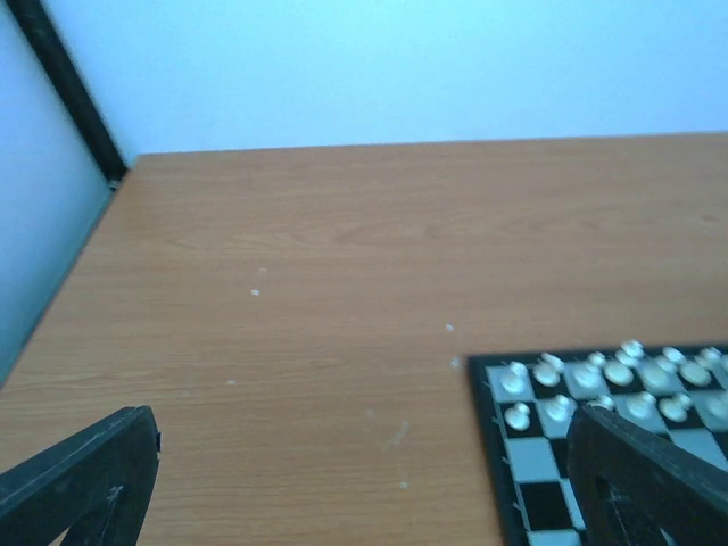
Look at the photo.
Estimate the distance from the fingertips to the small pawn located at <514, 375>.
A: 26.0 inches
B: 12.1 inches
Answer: B
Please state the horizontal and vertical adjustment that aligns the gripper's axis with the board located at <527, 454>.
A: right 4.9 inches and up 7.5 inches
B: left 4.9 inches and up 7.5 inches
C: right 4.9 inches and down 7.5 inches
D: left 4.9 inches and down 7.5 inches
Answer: C
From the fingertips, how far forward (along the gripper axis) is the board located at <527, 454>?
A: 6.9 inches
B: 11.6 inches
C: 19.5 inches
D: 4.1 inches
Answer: A
